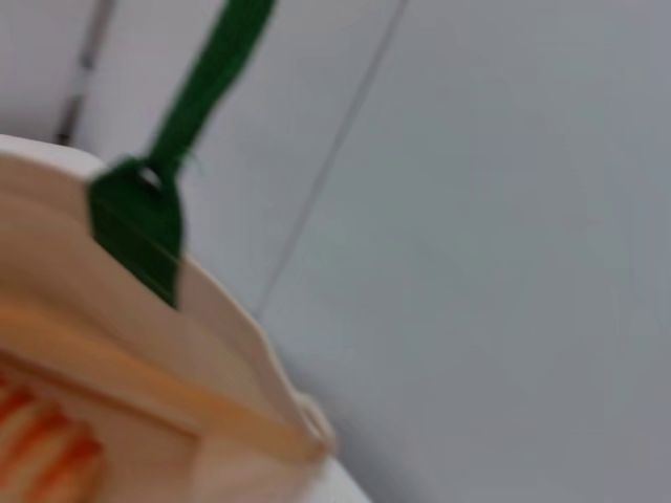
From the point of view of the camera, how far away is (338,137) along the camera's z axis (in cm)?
49.9
